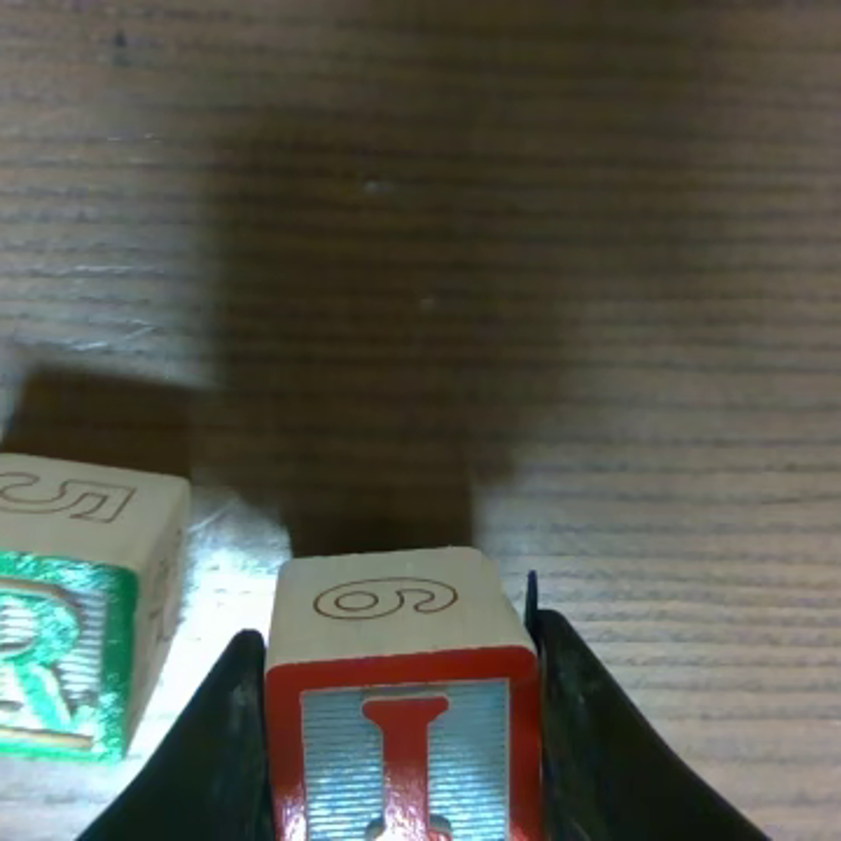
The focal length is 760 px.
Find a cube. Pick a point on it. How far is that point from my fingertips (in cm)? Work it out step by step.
Where the fingertips would meet: pixel (378, 696), depth ≈ 9.5 cm
Cube: pixel (26, 608), depth ≈ 8.7 cm
Ahead = object depth - fingertip depth = 8.7 - 9.5 = -0.8 cm
Right of the fingertips ≈ -4.1 cm
Down from the fingertips ≈ -1.3 cm
Distance = sqrt(ahead^2 + right^2 + down^2) = sqrt((-0.8)^2 + (-4.1)^2 + (-1.3)^2) = 4.4 cm
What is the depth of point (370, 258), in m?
0.108
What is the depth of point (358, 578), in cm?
10.1
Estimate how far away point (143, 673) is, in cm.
9.7
